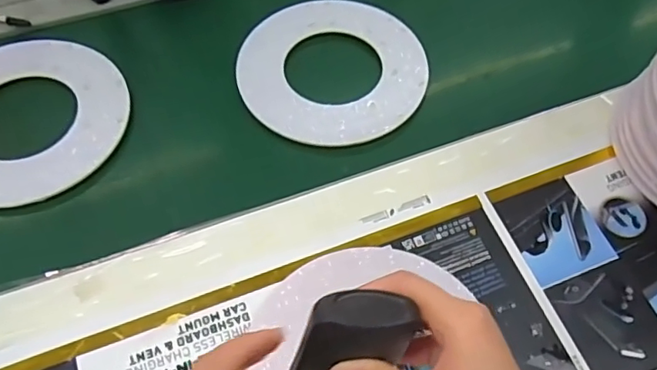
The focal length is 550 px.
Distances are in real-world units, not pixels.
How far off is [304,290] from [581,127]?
32.1 centimetres

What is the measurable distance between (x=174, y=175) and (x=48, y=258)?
13.0 centimetres

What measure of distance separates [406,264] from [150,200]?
0.24 metres

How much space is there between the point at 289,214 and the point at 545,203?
9.27 inches

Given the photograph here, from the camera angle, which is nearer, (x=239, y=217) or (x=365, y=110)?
(x=239, y=217)

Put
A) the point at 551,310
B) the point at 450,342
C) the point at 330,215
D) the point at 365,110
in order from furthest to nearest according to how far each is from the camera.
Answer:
the point at 365,110, the point at 330,215, the point at 551,310, the point at 450,342

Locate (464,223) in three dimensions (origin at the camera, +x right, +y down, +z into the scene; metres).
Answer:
(0.124, 0.035, 0.489)

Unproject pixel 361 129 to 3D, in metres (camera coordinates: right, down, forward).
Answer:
(0.034, -0.053, 0.543)

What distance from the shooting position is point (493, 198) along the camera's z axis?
1.639 ft

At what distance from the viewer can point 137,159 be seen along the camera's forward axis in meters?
0.53

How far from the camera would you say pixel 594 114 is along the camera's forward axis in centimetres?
54.6

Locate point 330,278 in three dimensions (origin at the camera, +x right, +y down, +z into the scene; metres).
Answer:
(0.002, 0.075, 0.437)

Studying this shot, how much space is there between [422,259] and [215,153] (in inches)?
8.82

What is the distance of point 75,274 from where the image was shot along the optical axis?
46.8 centimetres

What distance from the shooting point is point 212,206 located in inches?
20.54

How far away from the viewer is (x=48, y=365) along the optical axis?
43.4 cm

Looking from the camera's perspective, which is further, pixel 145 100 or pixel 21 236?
pixel 145 100

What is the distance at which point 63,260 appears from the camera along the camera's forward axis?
1.646 ft

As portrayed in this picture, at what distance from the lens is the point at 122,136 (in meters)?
0.55

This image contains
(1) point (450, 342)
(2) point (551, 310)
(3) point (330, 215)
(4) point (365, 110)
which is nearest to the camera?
(1) point (450, 342)

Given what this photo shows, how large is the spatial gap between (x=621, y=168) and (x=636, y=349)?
0.17 metres

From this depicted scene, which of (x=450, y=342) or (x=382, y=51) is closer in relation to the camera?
(x=450, y=342)

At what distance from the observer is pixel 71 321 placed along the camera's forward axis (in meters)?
0.45
